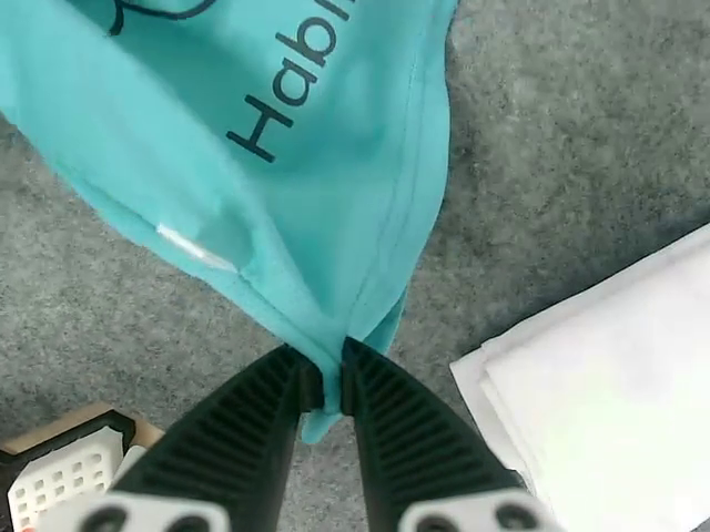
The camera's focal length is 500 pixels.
the spot at (575,469) camera depth = 23.7 centimeters
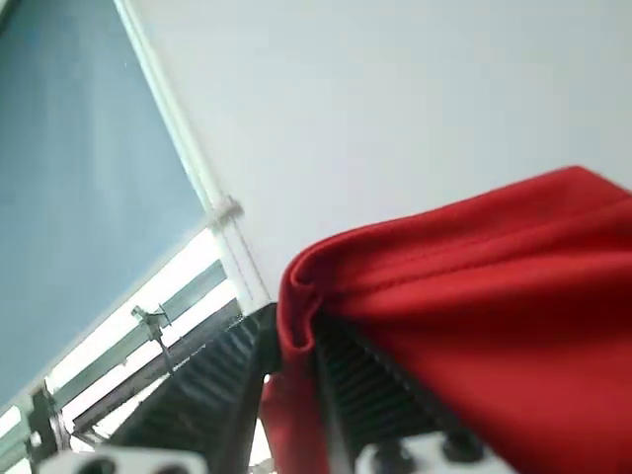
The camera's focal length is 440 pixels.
the spot at (76,231) camera depth = 100.6 centimeters
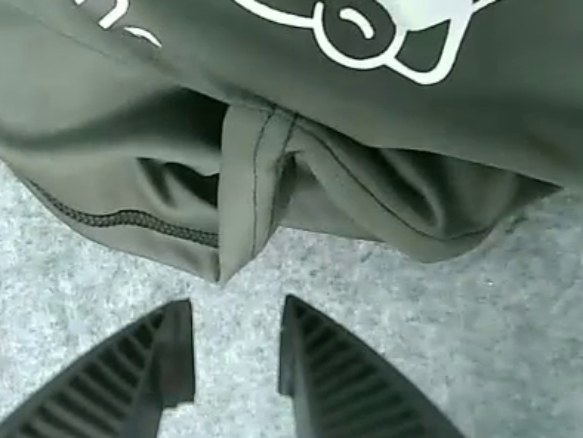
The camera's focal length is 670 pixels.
the spot at (224,287) camera depth = 23.8 centimeters
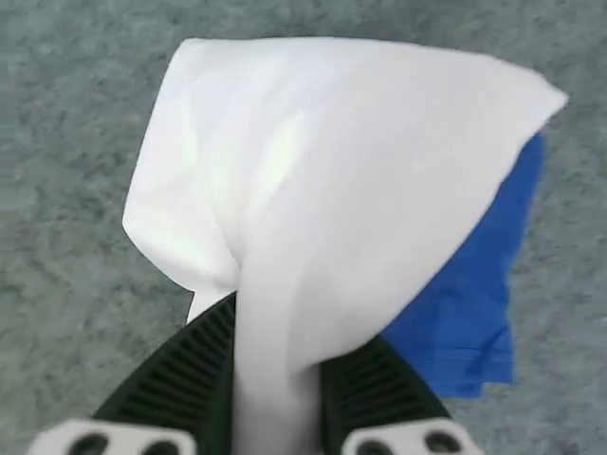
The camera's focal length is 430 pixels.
the blue shirt near (474,314) camera depth = 27.5 centimeters
